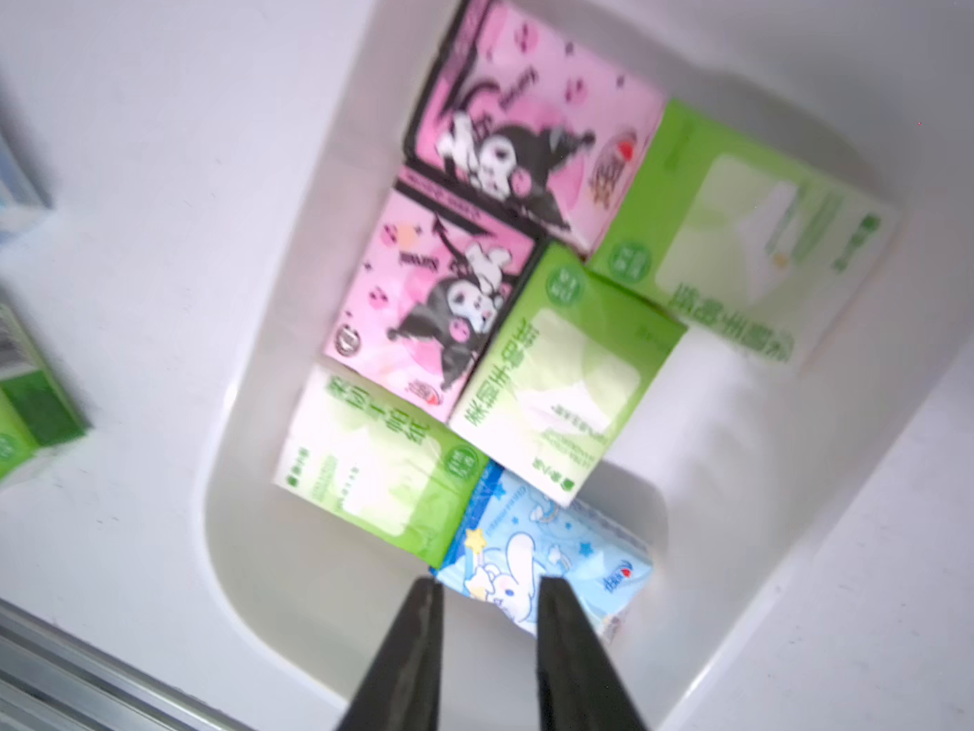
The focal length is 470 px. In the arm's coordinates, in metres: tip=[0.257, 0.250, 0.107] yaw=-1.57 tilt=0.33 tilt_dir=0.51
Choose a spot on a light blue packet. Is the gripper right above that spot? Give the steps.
Light blue packet: at (521, 540)
Going straight down, the gripper lands at: (511, 461)
Error right in the image ≈ 0.004 m
Error up in the image ≈ -0.030 m
Image right, in the arm's axes = (cos(yaw), sin(yaw)) = (cos(-1.57), sin(-1.57)) = (0.001, -1.000)
Image up, in the arm's axes = (-sin(yaw), cos(yaw)) = (1.000, 0.001)
Move = error right · image right + error up · image up = 0.004 · (0.001, -1.000) + (-0.030) · (1.000, 0.001) = (-0.030, -0.004) m
Goal = tip + move = (0.257, 0.250) + (-0.030, -0.004) = (0.227, 0.246) m
Length of the move = √((-0.030)² + (-0.004)²) = 0.030 m
Lined up (within 0.02 m)? 0.030 ≥ 0.02, so no
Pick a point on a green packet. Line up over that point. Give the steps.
Green packet: at (745, 240)
Going straight down, the gripper lands at: (511, 461)
Error right in the image ≈ 0.065 m
Error up in the image ≈ 0.069 m
Image right, in the arm's axes = (cos(yaw), sin(yaw)) = (cos(-1.57), sin(-1.57)) = (0.001, -1.000)
Image up, in the arm's axes = (-sin(yaw), cos(yaw)) = (1.000, 0.001)
Move = error right · image right + error up · image up = 0.065 · (0.001, -1.000) + 0.069 · (1.000, 0.001) = (0.069, -0.065) m
Goal = tip + move = (0.257, 0.250) + (0.069, -0.065) = (0.326, 0.185) m
Length of the move = √(0.069² + (-0.065)²) = 0.095 m
Lined up before the move (within 0.02 m)? 0.095 ≥ 0.02, so no
